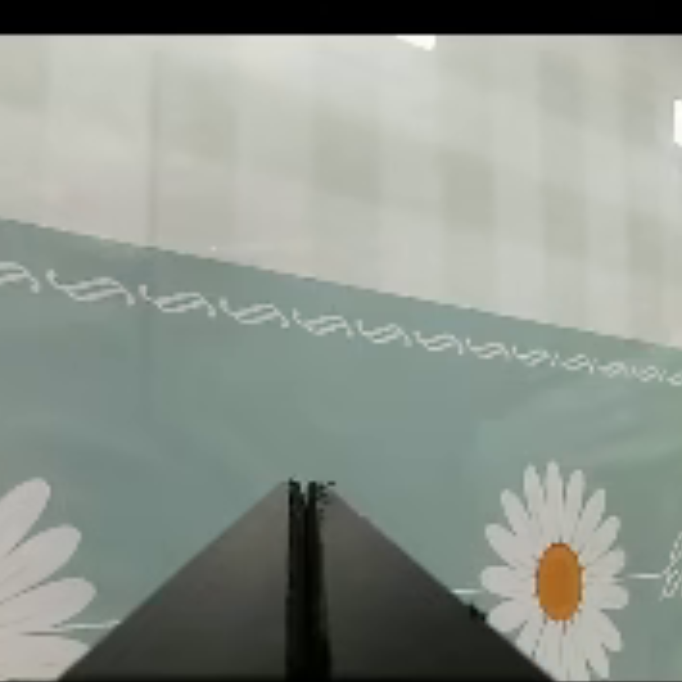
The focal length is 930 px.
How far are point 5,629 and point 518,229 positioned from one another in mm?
314

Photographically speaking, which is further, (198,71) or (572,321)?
(572,321)

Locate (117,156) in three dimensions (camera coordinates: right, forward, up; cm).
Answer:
(-8.1, 33.6, 6.7)

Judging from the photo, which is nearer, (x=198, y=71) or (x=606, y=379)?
(x=198, y=71)

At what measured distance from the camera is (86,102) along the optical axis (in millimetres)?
332

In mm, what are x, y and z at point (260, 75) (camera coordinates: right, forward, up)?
(-33, 384, 110)

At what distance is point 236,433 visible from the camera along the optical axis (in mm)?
353

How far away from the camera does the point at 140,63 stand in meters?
0.348

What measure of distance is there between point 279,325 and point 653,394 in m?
0.268

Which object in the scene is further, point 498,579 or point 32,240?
point 498,579

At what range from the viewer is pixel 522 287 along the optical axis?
0.476 meters

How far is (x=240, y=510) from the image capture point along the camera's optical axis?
0.348m

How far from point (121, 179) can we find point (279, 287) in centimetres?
7.7

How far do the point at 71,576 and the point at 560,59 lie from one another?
0.387 metres

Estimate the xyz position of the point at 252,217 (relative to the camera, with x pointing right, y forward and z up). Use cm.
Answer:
(-3.5, 37.2, 4.9)

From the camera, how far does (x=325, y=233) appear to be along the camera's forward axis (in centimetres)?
39.6

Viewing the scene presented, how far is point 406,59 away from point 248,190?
12.2 cm

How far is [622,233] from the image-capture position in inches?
21.34

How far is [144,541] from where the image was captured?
322mm

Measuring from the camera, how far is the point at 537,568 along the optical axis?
0.454 metres

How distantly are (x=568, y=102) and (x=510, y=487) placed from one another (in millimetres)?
223
